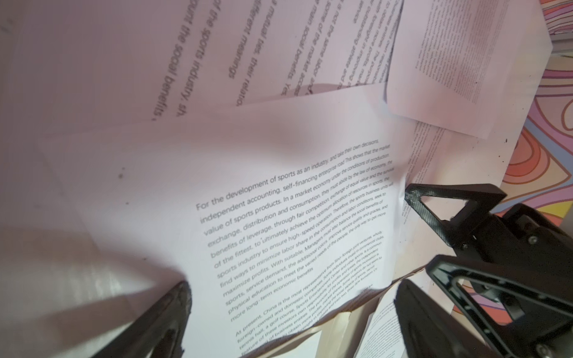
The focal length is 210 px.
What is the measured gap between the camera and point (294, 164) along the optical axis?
0.374 feet

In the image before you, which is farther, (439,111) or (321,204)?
(439,111)

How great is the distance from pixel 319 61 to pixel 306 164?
51 mm

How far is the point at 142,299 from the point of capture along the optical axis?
88mm

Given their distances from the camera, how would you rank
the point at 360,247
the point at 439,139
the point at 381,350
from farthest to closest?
the point at 381,350 → the point at 439,139 → the point at 360,247

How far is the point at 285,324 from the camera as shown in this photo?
0.490 ft

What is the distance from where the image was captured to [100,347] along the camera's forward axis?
84mm

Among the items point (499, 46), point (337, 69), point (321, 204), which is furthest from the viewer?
point (499, 46)

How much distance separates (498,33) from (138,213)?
0.371 m

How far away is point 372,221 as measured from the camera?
180 mm

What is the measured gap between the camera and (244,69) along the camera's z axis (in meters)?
0.086

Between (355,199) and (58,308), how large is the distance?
0.518ft

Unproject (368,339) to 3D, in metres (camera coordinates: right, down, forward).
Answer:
(0.099, 0.181, 0.249)

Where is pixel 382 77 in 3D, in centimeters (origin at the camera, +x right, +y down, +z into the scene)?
(6.4, -6.3, 13.6)

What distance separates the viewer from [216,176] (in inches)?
3.59

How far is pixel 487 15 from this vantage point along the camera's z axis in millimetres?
200

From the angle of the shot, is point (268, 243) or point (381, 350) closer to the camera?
point (268, 243)

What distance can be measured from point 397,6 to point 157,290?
0.193 meters

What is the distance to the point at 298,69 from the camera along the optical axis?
3.91 inches

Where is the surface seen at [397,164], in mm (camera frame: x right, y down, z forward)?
(96, -11, 178)

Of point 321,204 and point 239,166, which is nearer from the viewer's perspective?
point 239,166

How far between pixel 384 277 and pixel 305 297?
12.1cm

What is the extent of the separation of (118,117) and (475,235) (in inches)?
10.81
